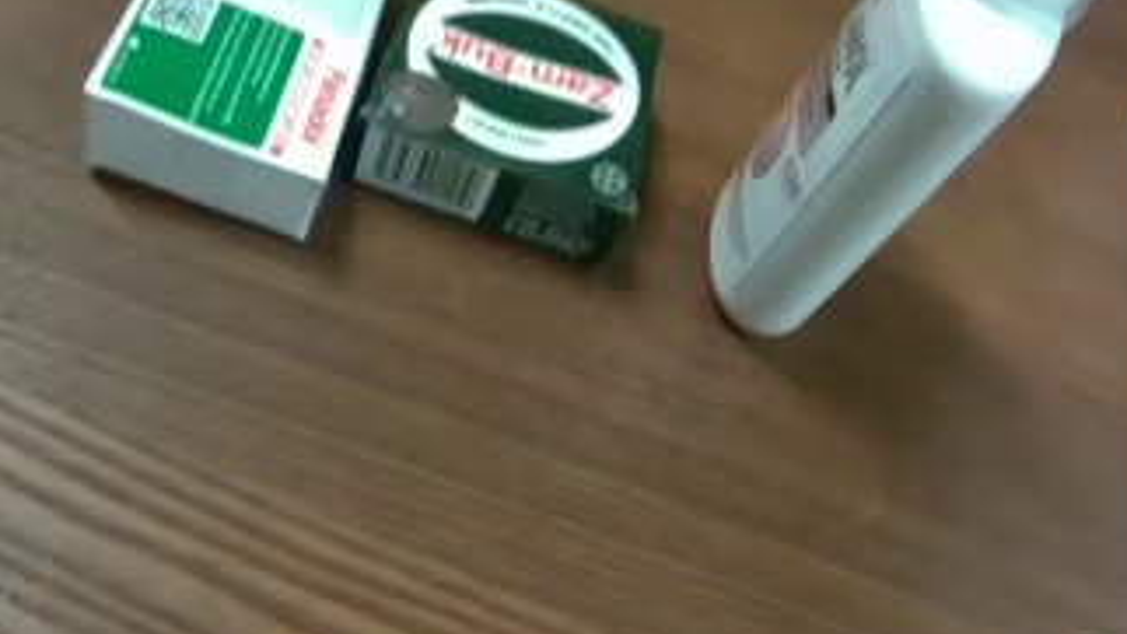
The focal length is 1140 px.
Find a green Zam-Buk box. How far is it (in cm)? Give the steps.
Pixel: (505, 145)
Opposite edges: (387, 60), (647, 155)
Apparent size = √((647 − 387)² + (155 − 60)²) = 277 px
Actual size ≈ 6.2 cm
Distance = focal length × actual size ÷ apparent size = 1140 × 6.2 ÷ 277 = 25.5 cm
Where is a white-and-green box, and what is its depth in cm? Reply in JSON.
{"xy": [225, 78], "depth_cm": 23.5}
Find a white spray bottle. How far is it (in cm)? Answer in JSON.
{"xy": [957, 26], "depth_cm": 20.1}
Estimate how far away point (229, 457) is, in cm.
22.0
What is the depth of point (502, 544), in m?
0.228
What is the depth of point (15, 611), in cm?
19.4
